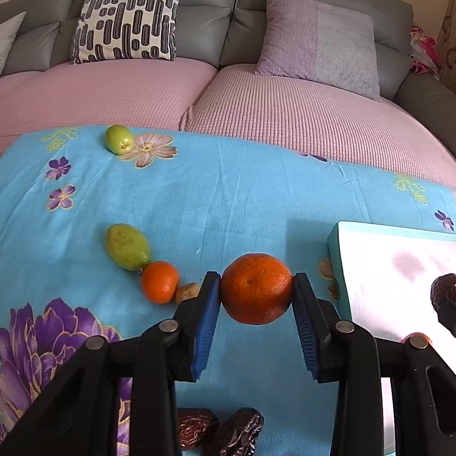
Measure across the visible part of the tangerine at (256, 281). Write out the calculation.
Real size ≈ 3.3 cm
Endpoints: (256, 253), (256, 324)
Size in the image = 324 − 253 = 71 px
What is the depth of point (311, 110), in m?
0.51
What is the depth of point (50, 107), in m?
0.39
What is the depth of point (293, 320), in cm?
20.4
